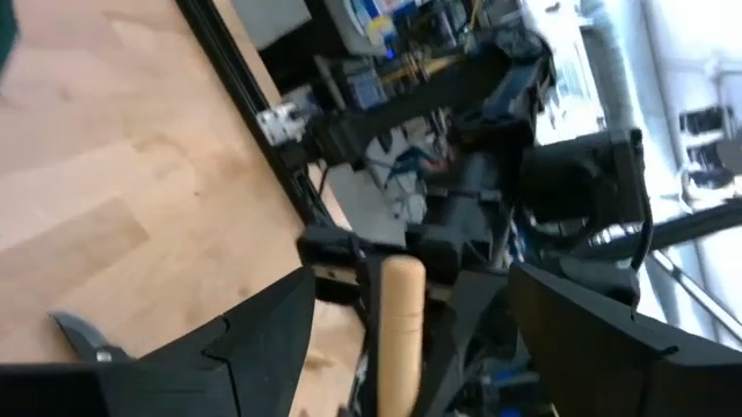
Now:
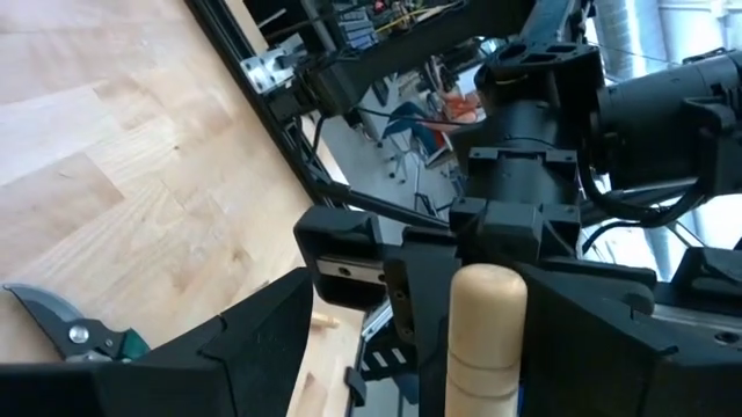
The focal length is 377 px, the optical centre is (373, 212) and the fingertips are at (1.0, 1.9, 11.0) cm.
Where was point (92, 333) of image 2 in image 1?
[114, 357]
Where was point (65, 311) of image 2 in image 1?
[94, 336]
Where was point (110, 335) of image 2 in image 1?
[128, 359]
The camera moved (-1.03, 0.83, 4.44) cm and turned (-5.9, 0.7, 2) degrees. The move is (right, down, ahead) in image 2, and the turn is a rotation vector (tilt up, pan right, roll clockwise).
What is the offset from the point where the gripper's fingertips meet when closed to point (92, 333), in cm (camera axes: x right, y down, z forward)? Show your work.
Match in image 1: (114, 357)
Lens distortion: small
Corrected for the turn = (114, 357) rotated by (5.9, -0.7, -2) degrees = (121, 324)
Shift in x = 121 - 92 = 29 px
Pixels from centre = 121 - 373 = -252 px
Depth = (focal length · move right - pixels from centre · move ahead) / shift = (377 · (-1.03) - (-252) · 4.44) / 29 = (-388.31 - (-1118.88)) / 29 = 730.57 / 29 = 25.2 cm
Right of the camera ≈ -19.1 cm
Down from the camera ≈ 8.2 cm
From the fingertips = (right, down, depth) - fingertips = (-19.1, 8.2, 25.2) - (1.0, 1.9, 11.0) = (-20.1, 6.3, 14.2) cm
Between the fingers? no
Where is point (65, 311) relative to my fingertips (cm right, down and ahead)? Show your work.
Match in image 1: (94, 336)
Lens distortion: small
Corrected for the turn = (94, 336) rotated by (5.9, -0.7, -2) degrees = (99, 305)
Shift in x = 99 - 65 = 34 px
Pixels from centre = 99 - 373 = -274 px
Depth = (focal length · move right - pixels from centre · move ahead) / shift = (377 · (-1.03) - (-274) · 4.44) / 34 = (-388.31 - (-1216.56)) / 34 = 828.25 / 34 = 24.4 cm
Right of the camera ≈ -20.3 cm
Down from the camera ≈ 6.5 cm
From the fingertips = (right, down, depth) - fingertips = (-20.3, 6.5, 24.4) - (1.0, 1.9, 11.0) = (-21.3, 4.6, 13.4) cm
Between the fingers? no
